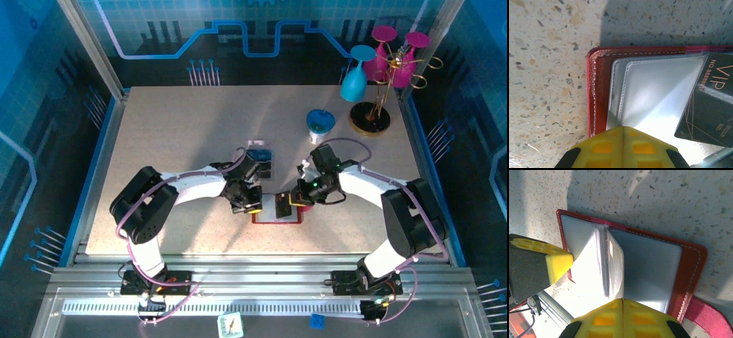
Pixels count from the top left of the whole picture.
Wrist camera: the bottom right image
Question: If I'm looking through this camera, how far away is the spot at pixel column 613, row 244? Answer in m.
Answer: It's about 0.116 m away.

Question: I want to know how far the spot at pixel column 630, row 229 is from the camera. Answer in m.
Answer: Somewhere near 0.109 m.

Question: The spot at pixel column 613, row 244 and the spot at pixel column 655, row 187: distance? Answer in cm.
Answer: About 5.3 cm.

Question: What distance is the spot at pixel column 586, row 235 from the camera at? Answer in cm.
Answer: The spot at pixel column 586, row 235 sits about 13.7 cm away.

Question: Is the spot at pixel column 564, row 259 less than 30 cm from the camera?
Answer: yep

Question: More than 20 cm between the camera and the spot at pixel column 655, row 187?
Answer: nope

